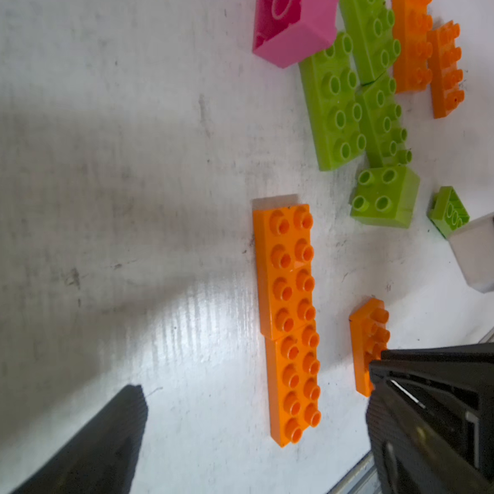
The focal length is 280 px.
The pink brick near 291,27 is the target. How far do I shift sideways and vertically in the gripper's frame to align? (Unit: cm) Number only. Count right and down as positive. [1.3, -10.8]
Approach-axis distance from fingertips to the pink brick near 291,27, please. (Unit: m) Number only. 0.071
